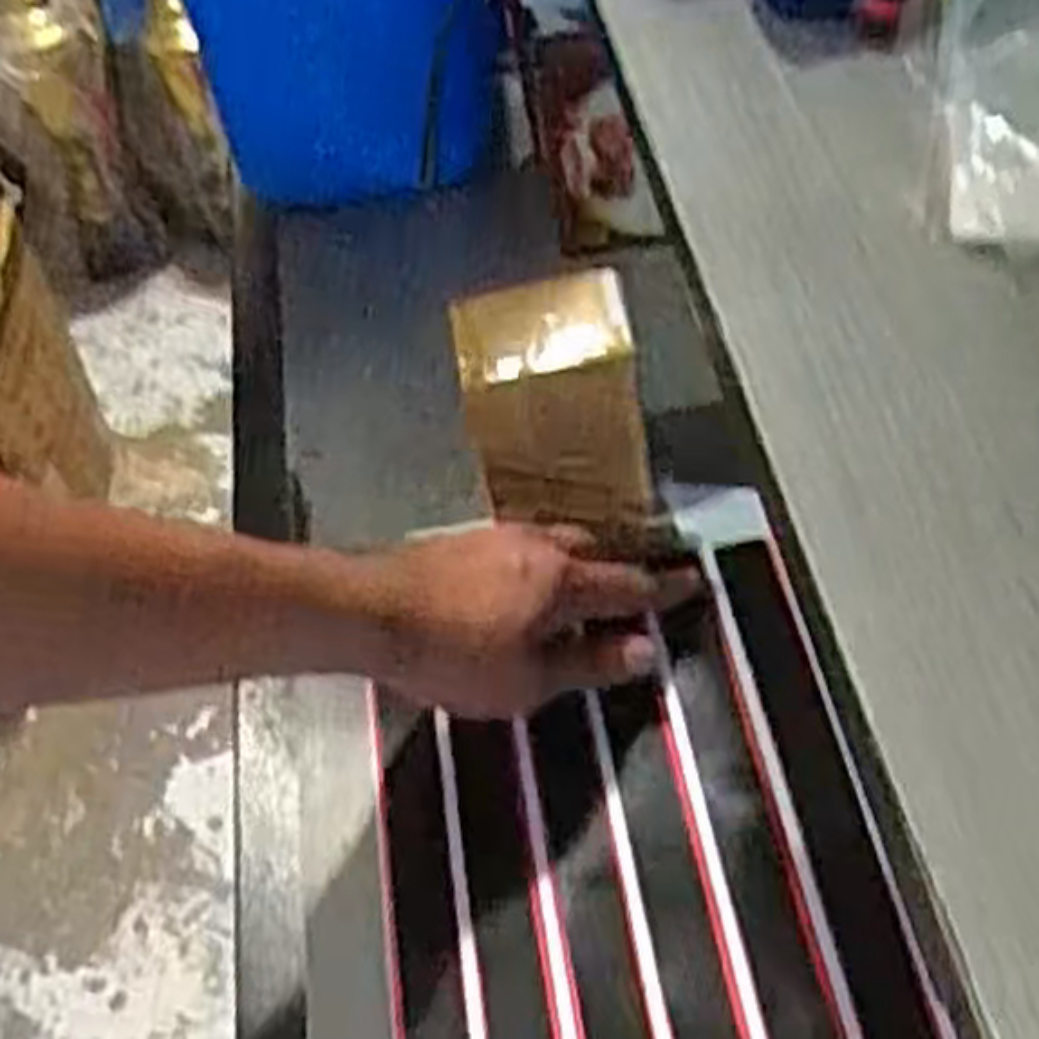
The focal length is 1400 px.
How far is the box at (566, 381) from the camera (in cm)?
68.1
